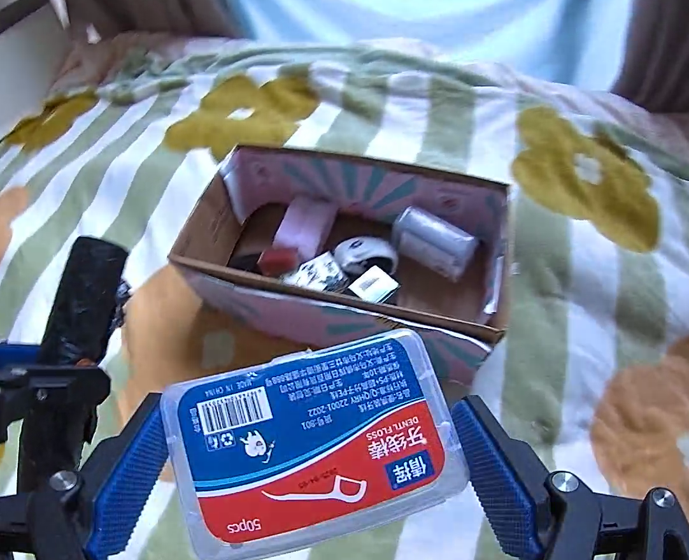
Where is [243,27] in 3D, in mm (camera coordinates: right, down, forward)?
(-266, -713, 906)

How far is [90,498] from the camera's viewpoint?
58mm

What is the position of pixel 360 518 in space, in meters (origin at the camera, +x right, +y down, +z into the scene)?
(0.005, 0.060, 0.086)

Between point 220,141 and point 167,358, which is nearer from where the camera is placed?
point 167,358

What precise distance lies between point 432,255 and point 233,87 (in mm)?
533

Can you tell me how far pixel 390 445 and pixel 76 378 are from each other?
141 millimetres

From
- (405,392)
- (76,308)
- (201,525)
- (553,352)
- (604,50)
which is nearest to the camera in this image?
(201,525)

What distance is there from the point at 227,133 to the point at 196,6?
564mm

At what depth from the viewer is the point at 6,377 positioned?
0.103 m

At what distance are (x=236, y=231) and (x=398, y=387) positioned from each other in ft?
1.301

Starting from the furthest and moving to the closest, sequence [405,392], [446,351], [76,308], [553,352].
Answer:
[553,352] → [446,351] → [76,308] → [405,392]

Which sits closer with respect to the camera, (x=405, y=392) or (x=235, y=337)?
(x=405, y=392)

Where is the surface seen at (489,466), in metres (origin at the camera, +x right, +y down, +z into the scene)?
(0.036, 0.045, 0.083)

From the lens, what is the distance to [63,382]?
0.136 m

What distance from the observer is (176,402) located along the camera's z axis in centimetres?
9.4

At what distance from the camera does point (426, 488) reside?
9.1 centimetres

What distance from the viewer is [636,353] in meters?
0.351

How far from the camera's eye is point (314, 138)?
543mm

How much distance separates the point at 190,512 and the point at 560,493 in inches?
3.47

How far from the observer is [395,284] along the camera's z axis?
0.395 meters

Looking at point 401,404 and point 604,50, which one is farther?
point 604,50

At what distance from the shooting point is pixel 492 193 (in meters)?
0.380

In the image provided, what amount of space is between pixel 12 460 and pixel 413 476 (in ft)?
1.572
